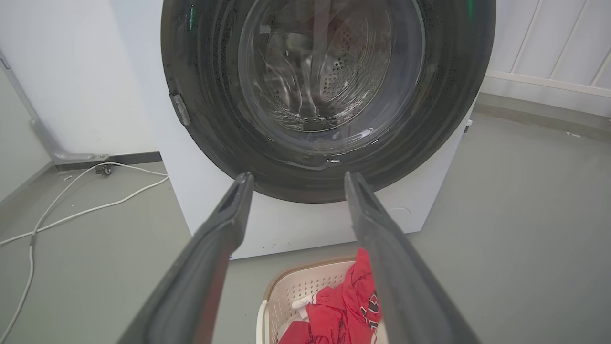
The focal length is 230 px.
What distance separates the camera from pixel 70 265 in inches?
24.86

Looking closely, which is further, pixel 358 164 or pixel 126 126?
pixel 126 126

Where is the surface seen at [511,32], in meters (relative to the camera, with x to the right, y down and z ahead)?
(1.227, -0.783, 1.321)

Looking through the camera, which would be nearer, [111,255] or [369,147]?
[369,147]

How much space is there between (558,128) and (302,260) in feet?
5.427

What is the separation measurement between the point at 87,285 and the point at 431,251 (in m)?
0.937

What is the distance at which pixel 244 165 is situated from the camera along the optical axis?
0.426m

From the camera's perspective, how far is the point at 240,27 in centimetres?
33.4

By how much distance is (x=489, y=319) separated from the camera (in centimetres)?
50.1

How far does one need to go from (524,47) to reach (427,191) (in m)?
1.472

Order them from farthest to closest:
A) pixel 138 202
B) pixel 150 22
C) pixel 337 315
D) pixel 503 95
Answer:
pixel 503 95
pixel 138 202
pixel 337 315
pixel 150 22

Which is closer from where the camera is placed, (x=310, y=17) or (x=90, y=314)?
(x=310, y=17)

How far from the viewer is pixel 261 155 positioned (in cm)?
43.4

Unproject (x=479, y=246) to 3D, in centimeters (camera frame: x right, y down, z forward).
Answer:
(50.2, 23.9, 65.9)

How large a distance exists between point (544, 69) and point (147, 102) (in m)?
2.016

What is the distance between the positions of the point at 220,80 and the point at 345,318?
48.6 centimetres

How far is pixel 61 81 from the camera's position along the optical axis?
0.815 metres

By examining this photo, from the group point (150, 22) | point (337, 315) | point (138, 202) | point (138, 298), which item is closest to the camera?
point (150, 22)

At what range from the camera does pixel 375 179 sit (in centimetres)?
47.8

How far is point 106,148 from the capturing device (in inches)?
39.32

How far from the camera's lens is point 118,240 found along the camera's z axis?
2.327 feet

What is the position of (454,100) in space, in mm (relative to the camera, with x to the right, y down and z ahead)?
(262, -113, 406)

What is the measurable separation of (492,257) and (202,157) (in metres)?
0.785
